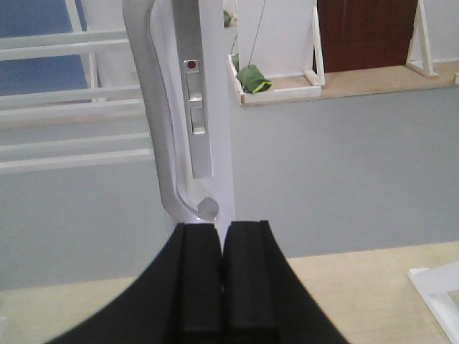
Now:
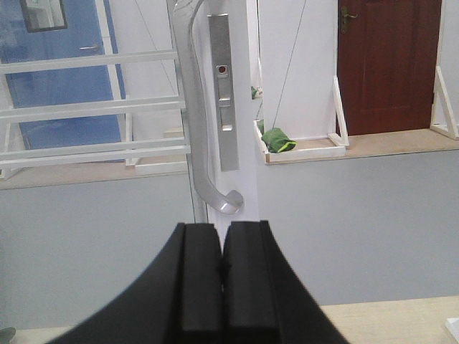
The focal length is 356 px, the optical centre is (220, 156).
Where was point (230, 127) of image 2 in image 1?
[202, 131]
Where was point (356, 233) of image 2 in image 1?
[327, 180]
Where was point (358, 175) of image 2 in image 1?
[333, 117]
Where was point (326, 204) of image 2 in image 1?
[300, 149]
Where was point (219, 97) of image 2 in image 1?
[188, 97]
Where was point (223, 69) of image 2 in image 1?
[193, 64]
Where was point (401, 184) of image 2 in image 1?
[374, 127]
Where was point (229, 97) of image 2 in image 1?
[201, 97]
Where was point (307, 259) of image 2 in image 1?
[280, 207]
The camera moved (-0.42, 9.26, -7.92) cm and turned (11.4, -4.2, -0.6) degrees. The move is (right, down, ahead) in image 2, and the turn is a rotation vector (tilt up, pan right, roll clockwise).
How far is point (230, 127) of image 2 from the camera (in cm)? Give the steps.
Match in image 1: (202, 131)
Lens distortion: small
Without the rotation = (202, 131) rotated by (-11.4, 4.2, 0.6) degrees = (228, 202)
Parallax in y = 202 - 127 = 75 px
Pixels from centre = 202 - 156 = 46 px
Depth = (focal length * move down - pixels from centre * move ahead) / parallax = (356 * 9.26 - 46 * (-7.92)) / 75 = (3296.56 - (-364.32)) / 75 = 3660.88 / 75 = 48.8 cm
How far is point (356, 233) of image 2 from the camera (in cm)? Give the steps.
Match in image 1: (327, 180)
Lens distortion: small
Without the rotation = (327, 180) rotated by (-11.4, 4.2, 0.6) degrees = (360, 256)
Parallax in y = 256 - 233 = 23 px
Pixels from centre = 256 - 156 = 100 px
Depth = (focal length * move down - pixels from centre * move ahead) / parallax = (356 * 9.26 - 100 * (-7.92)) / 23 = (3296.56 - (-792)) / 23 = 4088.56 / 23 = 177.8 cm
